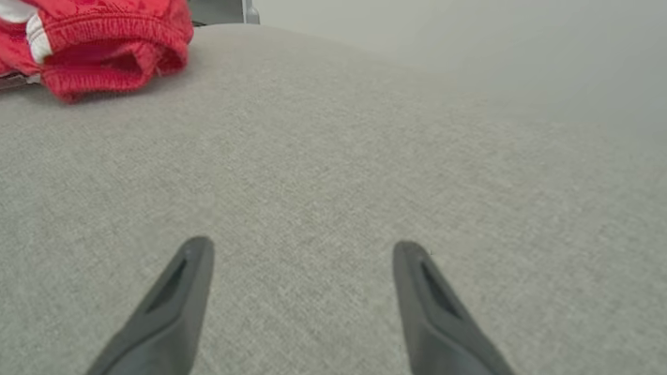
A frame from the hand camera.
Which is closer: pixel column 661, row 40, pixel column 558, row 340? Pixel column 558, row 340, by the look of it.
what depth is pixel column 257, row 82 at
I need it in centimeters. About 37.2 cm from the camera.
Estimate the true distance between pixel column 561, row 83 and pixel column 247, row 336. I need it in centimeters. approx 59.0 cm
